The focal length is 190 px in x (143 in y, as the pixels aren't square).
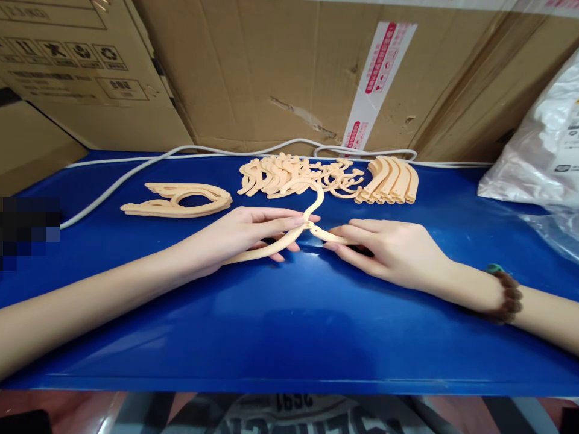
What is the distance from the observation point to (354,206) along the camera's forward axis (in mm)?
311

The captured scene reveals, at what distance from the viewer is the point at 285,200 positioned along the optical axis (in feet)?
0.967

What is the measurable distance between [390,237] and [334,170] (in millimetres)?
201

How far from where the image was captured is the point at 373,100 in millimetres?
288

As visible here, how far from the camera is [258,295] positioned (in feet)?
0.649

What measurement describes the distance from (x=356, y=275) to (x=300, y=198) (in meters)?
0.161

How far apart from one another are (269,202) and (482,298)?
0.865 ft

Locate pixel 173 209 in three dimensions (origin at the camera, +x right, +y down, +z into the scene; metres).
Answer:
(-0.151, -0.014, 0.264)

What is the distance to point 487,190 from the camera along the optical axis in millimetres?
310

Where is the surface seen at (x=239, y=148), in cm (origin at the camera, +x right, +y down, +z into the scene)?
(-9.6, -17.8, 38.1)

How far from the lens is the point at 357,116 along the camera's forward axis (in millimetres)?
314

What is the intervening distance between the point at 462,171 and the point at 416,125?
0.489ft

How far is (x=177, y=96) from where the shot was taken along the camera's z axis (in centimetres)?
30.3

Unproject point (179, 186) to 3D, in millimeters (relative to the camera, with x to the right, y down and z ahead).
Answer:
(-161, -60, 295)

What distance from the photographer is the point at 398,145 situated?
359 mm

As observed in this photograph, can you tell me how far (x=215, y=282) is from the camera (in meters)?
0.203
